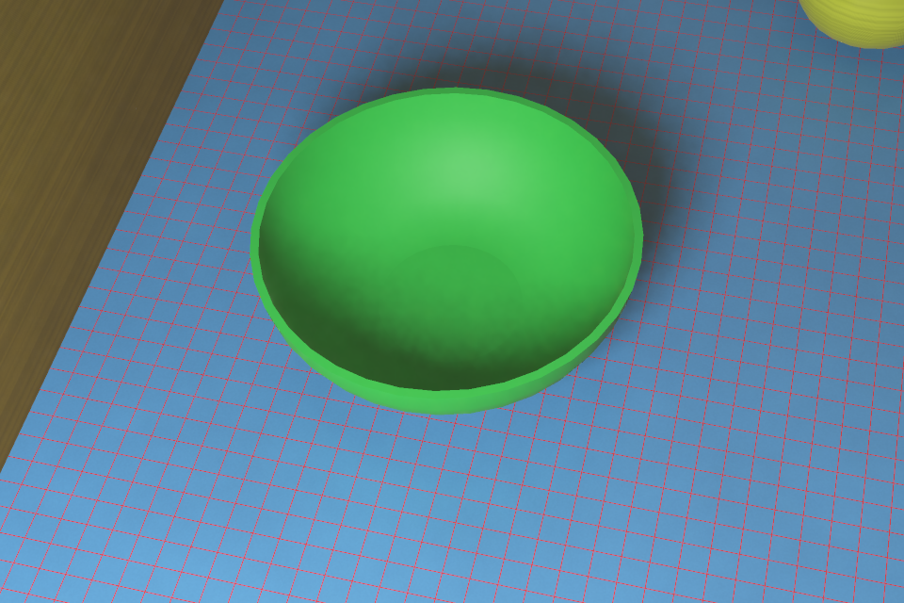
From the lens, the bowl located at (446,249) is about 56.1 centimetres away.
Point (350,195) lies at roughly 55.8 centimetres from the camera.
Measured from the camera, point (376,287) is 55.1 centimetres away.
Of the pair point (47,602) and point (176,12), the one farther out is point (176,12).
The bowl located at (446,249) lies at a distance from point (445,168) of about 3.2 centimetres.
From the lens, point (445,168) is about 56.5 centimetres away.
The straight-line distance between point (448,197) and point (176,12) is 13.8 centimetres.
